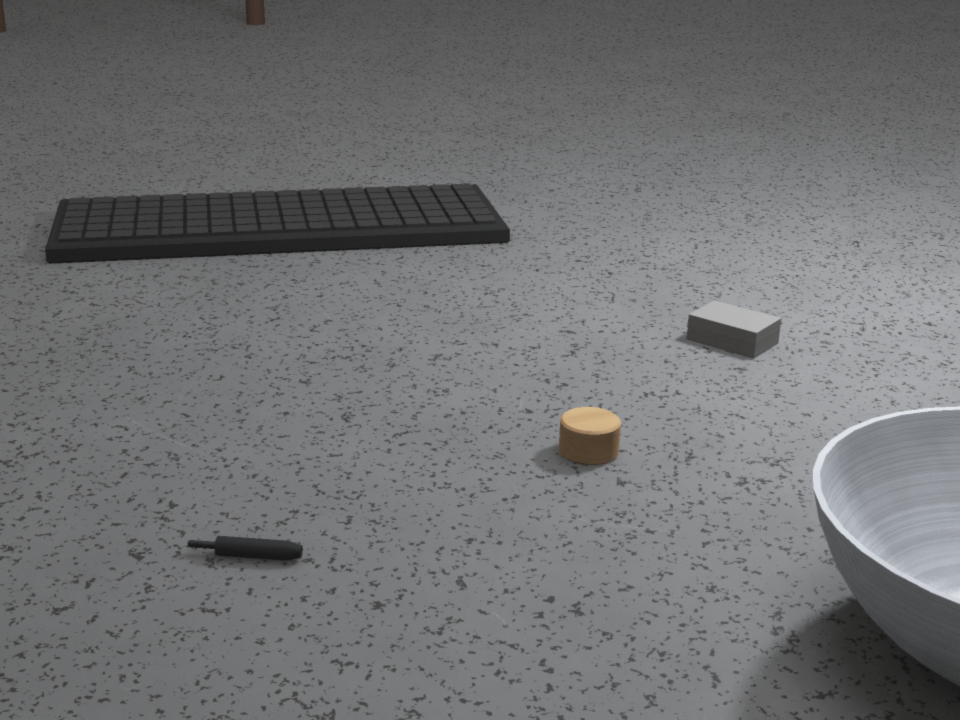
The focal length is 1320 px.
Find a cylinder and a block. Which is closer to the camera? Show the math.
Cylinder: at (589, 435), depth ≈ 70.4 cm
Block: at (733, 329), depth ≈ 85.6 cm
Compare the depths: 70.4 < 85.6
Answer: cylinder
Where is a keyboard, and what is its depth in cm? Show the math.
Position in the image: (271, 222)
Endpoints: (50, 231), (496, 211)
Size in the image = √((496 - 50)² + (231 - 211)²) = 446 px
Real size ≈ 35.5 cm
Depth = focal length · real size / size in the image = 1320 · 35.5 / 446 = 105.1 cm
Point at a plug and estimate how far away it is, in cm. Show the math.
Position in the image: (251, 548)
Endpoints: (187, 543), (302, 551)
Size in the image = √((302 - 187)² + (551 - 543)²) = 115 px
Real size ≈ 5.5 cm
Depth = focal length · real size / size in the image = 1320 · 5.5 / 115 = 63.1 cm
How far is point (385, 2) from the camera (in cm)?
227.6
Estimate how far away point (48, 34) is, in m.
1.92
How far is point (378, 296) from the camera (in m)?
0.94
